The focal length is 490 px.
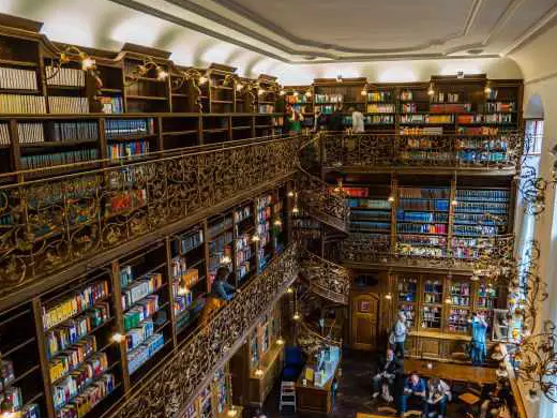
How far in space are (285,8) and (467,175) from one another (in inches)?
273

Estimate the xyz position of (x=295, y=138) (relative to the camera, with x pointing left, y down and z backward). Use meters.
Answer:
(-0.36, -1.50, -10.63)

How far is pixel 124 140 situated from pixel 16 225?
3721 millimetres

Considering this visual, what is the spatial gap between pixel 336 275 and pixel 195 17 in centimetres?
611

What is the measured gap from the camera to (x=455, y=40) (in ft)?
30.1

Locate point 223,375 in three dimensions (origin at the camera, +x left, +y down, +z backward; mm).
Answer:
(1003, 3031, -8899)

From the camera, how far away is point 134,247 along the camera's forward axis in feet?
16.7

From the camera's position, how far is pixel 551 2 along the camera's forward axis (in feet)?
19.3

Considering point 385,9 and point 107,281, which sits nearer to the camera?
point 107,281

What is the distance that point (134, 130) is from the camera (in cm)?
701

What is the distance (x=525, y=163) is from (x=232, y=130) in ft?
20.9

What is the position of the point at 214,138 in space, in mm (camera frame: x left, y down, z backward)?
(1266, -1392, -9874)

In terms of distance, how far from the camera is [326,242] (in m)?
12.5

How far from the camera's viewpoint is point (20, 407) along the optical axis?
4108mm

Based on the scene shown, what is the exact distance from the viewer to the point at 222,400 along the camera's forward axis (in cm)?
884

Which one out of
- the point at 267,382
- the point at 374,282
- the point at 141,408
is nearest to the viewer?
the point at 141,408

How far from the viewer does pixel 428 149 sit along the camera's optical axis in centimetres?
1153

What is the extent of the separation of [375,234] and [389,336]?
2509 millimetres

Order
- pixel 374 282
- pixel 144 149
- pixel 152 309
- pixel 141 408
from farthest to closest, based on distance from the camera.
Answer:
pixel 374 282 > pixel 144 149 > pixel 152 309 > pixel 141 408

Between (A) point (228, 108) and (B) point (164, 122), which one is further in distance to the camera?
(A) point (228, 108)

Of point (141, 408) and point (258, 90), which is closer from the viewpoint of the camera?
point (141, 408)

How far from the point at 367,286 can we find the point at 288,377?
3354 millimetres

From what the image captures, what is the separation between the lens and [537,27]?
290 inches
